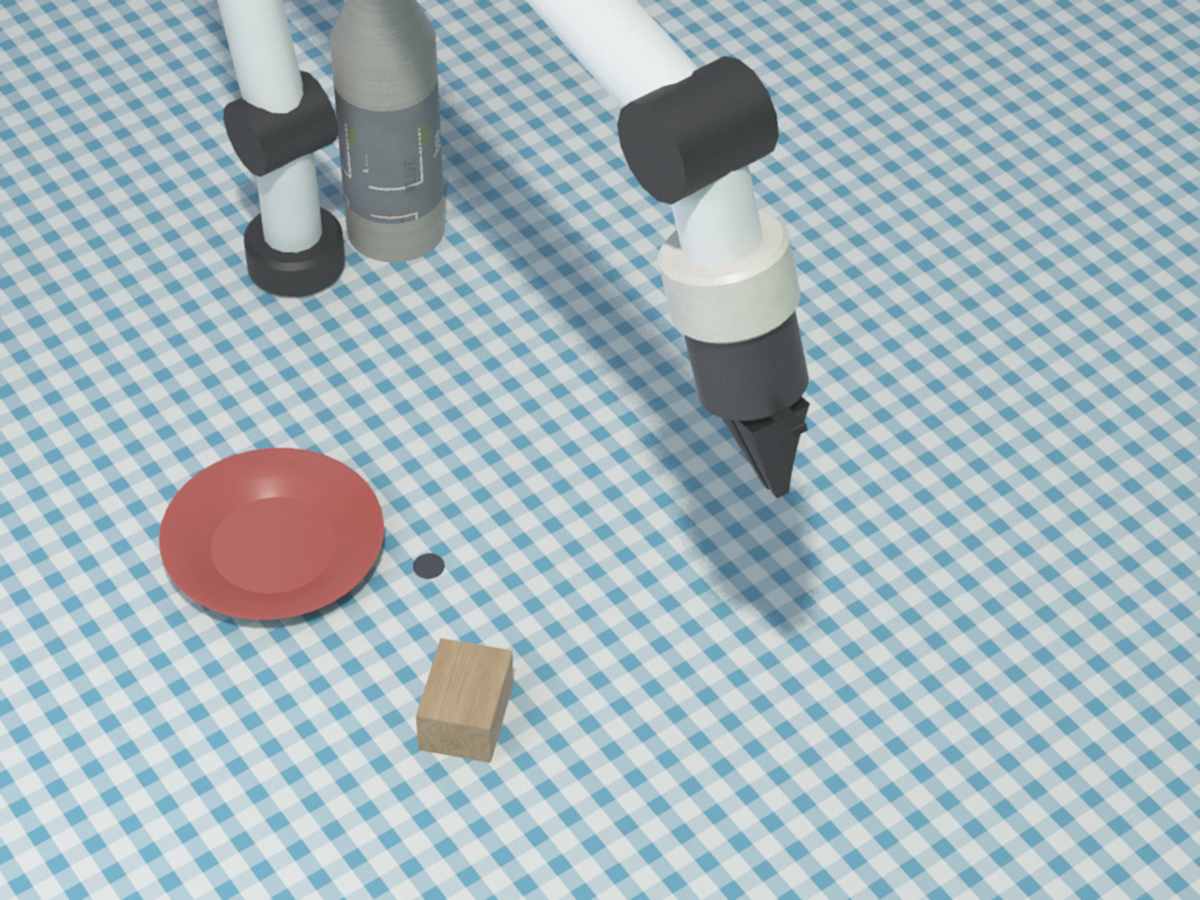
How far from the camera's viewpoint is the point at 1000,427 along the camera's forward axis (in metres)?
1.787

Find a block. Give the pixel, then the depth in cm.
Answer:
[465,700], 157.5 cm

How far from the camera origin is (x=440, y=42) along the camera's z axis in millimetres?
2069

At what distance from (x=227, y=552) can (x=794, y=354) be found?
1.696 ft

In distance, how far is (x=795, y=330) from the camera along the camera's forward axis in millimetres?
1343

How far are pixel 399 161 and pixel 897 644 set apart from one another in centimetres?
51.2

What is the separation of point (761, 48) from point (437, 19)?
0.273 m

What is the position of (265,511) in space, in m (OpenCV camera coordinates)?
(-0.232, 0.043, 1.721)

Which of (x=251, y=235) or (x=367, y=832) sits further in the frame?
(x=251, y=235)

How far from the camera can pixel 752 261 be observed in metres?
1.301

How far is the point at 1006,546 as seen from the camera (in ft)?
5.619

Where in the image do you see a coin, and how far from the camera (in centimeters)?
[428, 566], 169.2 centimeters

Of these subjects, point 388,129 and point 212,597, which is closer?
point 212,597

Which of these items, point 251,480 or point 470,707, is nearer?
point 470,707

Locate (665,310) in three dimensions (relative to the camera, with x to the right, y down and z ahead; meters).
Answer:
(0.049, -0.105, 1.862)

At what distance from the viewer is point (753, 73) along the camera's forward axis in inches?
49.94

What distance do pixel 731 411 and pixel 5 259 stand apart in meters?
0.761

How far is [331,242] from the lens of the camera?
1856mm

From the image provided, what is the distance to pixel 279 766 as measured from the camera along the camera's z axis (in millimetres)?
1584
